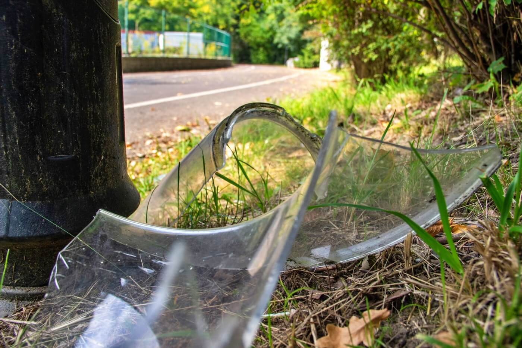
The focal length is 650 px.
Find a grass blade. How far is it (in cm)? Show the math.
Pixel: (414, 227)
Endpoints: (311, 205), (461, 265)
Size in pixels = √((461 - 311)² + (265 - 205)²) = 162 px
Real size ≈ 12.7 cm
Distance = focal length · real size / size in pixels = 650 · 12.7 / 162 = 51.0 cm
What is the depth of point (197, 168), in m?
0.783
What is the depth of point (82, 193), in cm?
63.9
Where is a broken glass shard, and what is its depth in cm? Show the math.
Pixel: (246, 253)
Endpoints: (31, 330), (494, 147)
Size in pixels = √((494 - 31)² + (330 - 147)²) = 498 px
Real size ≈ 45.5 cm
Distance = focal length · real size / size in pixels = 650 · 45.5 / 498 = 59.4 cm
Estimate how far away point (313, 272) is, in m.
0.614
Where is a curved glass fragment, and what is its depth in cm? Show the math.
Pixel: (387, 192)
Endpoints: (289, 256), (493, 145)
Size in pixels = √((493 - 289)² + (256 - 145)²) = 232 px
Real size ≈ 22.4 cm
Distance = focal length · real size / size in pixels = 650 · 22.4 / 232 = 62.8 cm
